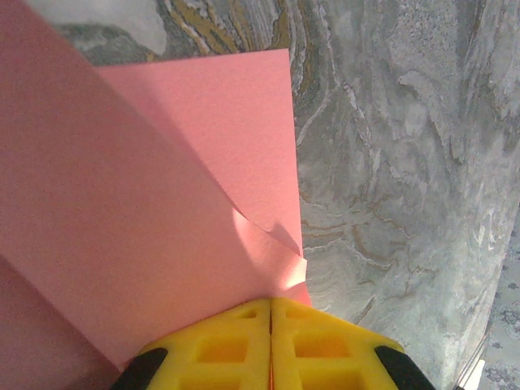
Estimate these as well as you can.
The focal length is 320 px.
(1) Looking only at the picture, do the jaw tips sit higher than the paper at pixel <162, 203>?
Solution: No.
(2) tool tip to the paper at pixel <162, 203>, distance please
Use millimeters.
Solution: 50 millimeters.
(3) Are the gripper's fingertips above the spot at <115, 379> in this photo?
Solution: Yes.
